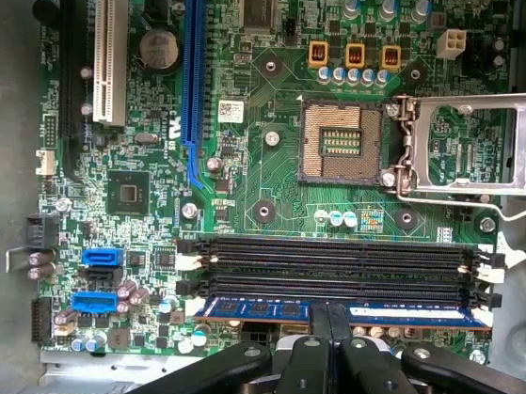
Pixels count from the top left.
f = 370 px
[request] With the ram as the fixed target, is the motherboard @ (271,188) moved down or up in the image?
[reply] down
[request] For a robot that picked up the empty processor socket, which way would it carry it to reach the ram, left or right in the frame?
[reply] left
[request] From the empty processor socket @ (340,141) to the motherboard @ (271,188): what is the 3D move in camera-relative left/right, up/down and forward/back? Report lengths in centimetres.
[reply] left by 4cm, down by 2cm, forward by 0cm
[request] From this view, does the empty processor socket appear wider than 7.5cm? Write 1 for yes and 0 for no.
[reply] 0
